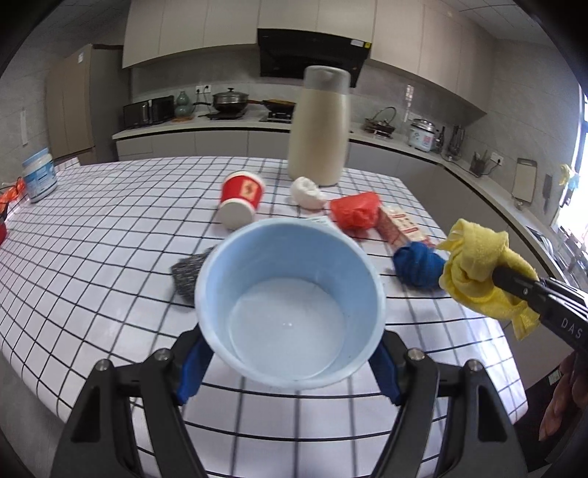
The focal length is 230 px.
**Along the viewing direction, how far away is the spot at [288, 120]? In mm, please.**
1543 millimeters

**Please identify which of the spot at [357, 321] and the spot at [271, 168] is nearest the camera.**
The spot at [357, 321]

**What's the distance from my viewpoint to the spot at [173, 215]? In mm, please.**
340 millimeters

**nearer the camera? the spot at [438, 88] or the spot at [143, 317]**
The spot at [143, 317]

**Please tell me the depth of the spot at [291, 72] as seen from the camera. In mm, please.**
1511 millimeters

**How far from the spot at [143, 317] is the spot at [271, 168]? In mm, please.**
444 millimeters

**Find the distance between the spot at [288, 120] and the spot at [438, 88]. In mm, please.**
1501 millimeters

